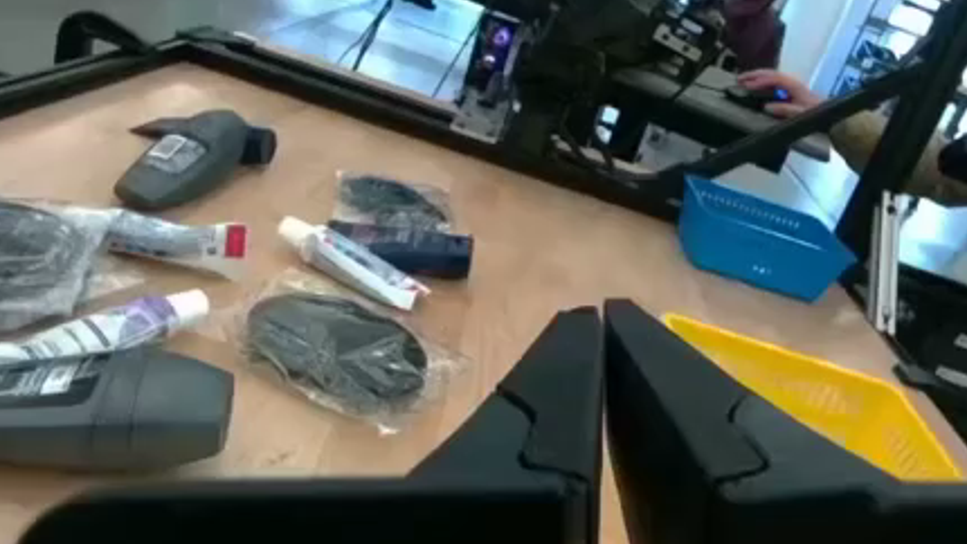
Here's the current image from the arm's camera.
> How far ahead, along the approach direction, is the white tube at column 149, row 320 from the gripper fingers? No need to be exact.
roughly 21 centimetres
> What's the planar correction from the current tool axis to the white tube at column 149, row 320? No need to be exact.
19 centimetres left, then 12 centimetres down
